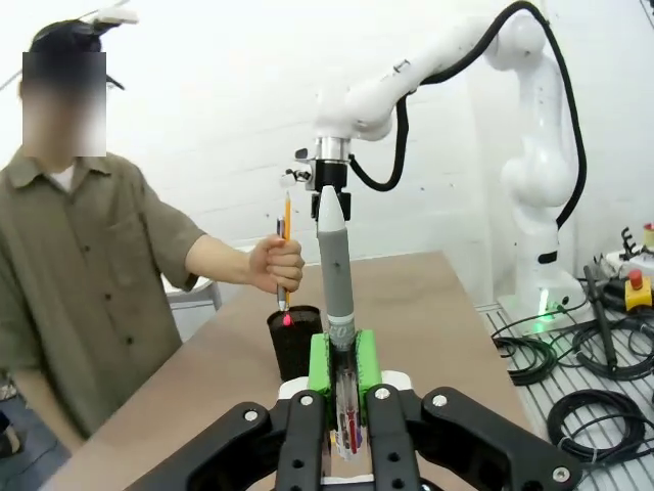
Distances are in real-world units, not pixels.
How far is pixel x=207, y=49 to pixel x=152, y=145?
about 70 cm
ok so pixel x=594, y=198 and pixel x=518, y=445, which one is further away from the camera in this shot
pixel x=594, y=198
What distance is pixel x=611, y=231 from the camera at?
about 172 cm
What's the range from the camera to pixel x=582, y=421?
about 46 cm
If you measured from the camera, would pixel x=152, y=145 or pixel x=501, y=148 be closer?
pixel x=501, y=148
